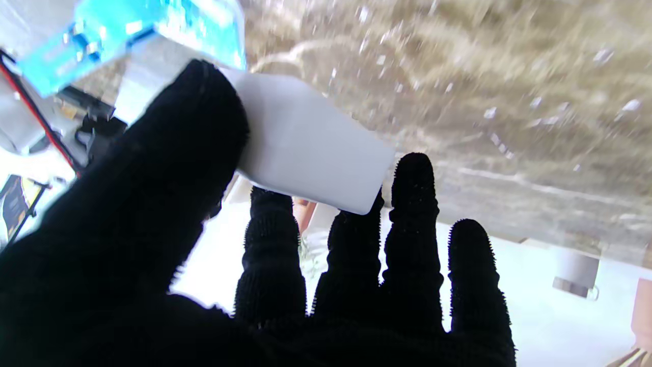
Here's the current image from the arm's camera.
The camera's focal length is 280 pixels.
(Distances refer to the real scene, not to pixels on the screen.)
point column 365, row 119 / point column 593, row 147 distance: 16.1 centimetres
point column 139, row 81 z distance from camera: 41.2 centimetres
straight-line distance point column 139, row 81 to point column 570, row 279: 76.3 centimetres
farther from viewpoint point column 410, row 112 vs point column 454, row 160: point column 454, row 160
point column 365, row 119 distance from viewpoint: 25.7 centimetres
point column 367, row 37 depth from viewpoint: 15.9 centimetres
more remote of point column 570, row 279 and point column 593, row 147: point column 570, row 279
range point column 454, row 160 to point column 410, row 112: 8.4 centimetres
